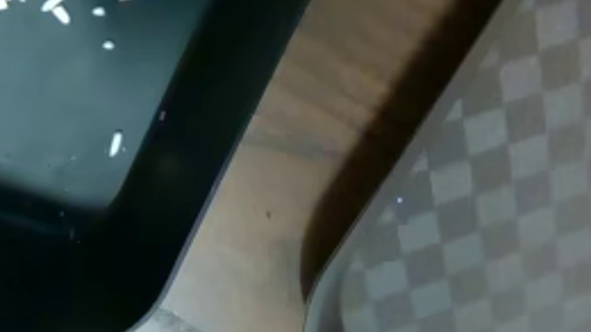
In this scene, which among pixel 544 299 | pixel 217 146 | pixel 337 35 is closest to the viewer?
pixel 217 146

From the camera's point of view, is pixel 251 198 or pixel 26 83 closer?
pixel 26 83

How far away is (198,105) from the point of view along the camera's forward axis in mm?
176

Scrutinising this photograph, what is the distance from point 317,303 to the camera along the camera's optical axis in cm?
20.4

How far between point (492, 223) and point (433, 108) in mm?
47

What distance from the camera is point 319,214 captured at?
0.692ft

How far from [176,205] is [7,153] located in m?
0.05

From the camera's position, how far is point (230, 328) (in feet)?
0.72

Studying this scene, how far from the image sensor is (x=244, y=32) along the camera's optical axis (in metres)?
0.17

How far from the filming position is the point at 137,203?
18.6 centimetres

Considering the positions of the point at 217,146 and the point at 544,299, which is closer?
the point at 217,146

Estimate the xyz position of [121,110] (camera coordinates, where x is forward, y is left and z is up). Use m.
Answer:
(0.184, 0.043, 0.014)

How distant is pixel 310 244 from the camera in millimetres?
214

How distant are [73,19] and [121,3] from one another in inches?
0.45

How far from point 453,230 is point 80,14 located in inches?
4.81

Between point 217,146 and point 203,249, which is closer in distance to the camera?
point 217,146

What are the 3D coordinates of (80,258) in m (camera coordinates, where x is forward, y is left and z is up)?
(0.187, 0.053, -0.023)

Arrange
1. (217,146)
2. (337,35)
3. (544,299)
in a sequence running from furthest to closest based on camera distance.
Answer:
(544,299) → (337,35) → (217,146)

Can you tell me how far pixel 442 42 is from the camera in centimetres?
19.7

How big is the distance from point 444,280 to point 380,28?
8.4cm

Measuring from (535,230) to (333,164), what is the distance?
7.2 centimetres

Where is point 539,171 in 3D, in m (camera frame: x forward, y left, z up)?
(0.220, -0.074, -0.002)

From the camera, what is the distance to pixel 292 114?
0.644ft
